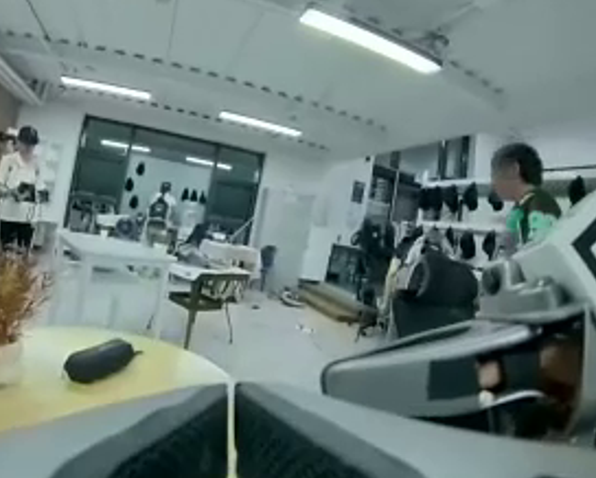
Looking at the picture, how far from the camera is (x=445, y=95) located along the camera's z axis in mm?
3446

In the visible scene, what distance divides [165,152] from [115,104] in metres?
1.094

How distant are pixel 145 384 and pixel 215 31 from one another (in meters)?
3.292

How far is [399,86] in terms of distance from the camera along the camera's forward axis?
347.9cm

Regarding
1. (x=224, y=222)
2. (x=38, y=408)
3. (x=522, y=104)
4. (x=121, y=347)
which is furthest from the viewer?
(x=224, y=222)

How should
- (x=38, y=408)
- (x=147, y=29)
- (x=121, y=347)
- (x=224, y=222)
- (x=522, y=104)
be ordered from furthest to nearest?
(x=224, y=222)
(x=522, y=104)
(x=147, y=29)
(x=121, y=347)
(x=38, y=408)

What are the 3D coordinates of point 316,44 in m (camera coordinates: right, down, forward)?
(0.235, -1.851, 2.911)

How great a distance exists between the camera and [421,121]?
434.3 cm

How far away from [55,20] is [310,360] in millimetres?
4371

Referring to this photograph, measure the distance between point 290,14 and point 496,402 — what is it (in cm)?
266.2

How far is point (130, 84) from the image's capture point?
385.7cm

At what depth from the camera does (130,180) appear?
14.297 feet

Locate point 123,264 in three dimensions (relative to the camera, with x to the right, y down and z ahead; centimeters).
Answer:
(-96.6, 15.2, 167.2)

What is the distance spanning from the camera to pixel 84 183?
410.7cm

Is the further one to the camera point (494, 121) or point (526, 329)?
point (494, 121)

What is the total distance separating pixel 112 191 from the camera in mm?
4277

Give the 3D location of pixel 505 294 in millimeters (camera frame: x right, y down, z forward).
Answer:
(122, 33, 185)

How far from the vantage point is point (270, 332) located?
3468 mm

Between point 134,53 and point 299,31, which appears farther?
point 134,53

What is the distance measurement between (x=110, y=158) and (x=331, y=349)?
3.941 metres

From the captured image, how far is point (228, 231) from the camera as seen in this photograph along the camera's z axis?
492.5cm

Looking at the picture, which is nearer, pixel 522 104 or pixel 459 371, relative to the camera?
pixel 459 371

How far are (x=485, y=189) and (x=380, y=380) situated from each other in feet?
10.824
